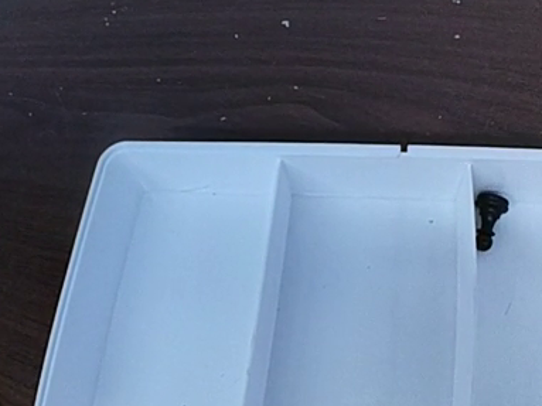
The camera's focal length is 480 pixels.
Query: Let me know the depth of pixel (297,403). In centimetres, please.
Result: 18.6cm
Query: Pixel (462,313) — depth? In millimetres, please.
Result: 182mm
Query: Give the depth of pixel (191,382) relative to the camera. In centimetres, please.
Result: 19.8cm
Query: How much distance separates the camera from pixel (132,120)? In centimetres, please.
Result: 27.4cm
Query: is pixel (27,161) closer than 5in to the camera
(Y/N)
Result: N
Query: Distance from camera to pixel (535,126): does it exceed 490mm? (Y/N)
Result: N
